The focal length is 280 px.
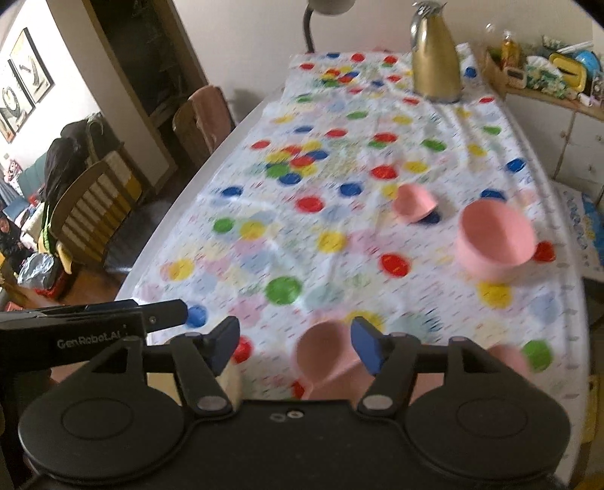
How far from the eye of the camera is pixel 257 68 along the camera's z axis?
1.087 meters

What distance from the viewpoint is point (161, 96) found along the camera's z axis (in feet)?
8.863

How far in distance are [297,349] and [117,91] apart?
232.8cm

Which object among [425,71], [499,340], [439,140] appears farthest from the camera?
[425,71]

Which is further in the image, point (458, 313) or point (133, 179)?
point (133, 179)

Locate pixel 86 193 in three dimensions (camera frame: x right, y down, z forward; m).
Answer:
(-0.997, -0.299, 1.038)

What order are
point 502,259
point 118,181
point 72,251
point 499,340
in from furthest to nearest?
1. point 118,181
2. point 72,251
3. point 502,259
4. point 499,340

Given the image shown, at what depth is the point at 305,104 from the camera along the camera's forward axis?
2.342 ft

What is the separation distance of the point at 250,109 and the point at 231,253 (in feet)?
3.748

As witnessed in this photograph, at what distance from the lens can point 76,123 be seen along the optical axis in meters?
1.349

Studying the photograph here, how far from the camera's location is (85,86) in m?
1.284

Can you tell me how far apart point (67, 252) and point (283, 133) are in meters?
1.723

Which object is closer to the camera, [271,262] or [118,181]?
[271,262]

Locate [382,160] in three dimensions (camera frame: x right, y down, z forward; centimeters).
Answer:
(16.2, -18.1, 49.4)

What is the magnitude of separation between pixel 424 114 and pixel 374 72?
32.4 centimetres

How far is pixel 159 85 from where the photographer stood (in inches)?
101.17

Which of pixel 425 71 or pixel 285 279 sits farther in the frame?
pixel 425 71

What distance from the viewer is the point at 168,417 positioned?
1.88 inches

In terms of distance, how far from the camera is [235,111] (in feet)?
4.364

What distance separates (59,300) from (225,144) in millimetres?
2138

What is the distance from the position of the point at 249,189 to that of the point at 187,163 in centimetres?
212.3

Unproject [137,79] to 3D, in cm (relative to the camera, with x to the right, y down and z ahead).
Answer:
(-172.5, -191.6, 223.0)

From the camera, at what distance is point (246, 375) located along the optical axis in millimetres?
317
